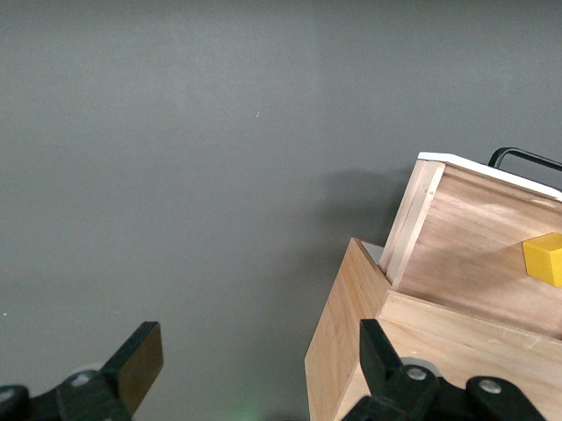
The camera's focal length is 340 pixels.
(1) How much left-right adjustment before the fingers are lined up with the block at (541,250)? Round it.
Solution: right by 33 cm
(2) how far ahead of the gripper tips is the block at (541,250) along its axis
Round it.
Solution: 26 cm
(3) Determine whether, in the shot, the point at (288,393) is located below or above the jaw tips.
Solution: below
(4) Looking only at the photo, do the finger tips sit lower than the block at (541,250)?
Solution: yes
